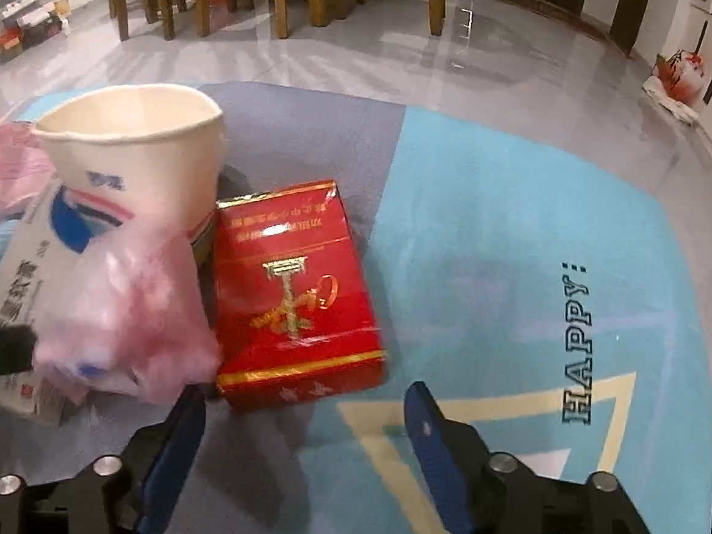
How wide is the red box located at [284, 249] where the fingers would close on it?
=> Something like 5.3 cm.
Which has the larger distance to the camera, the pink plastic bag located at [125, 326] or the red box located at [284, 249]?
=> The red box is more distant.
